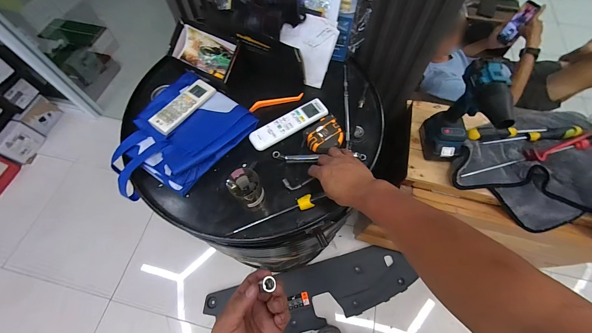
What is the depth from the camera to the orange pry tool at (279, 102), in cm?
59.8
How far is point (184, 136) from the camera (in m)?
0.529
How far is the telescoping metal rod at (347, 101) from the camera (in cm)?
59.9
